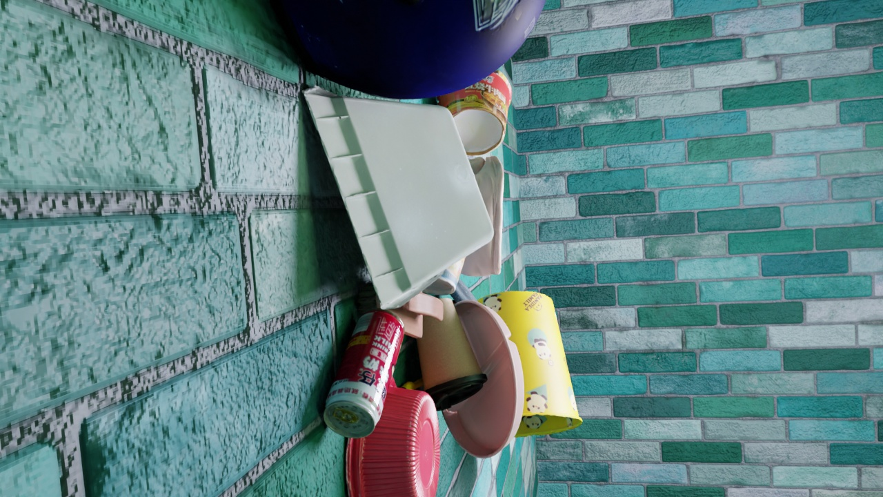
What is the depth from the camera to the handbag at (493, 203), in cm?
111.7
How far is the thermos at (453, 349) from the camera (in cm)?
88.7
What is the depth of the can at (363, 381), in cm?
63.2
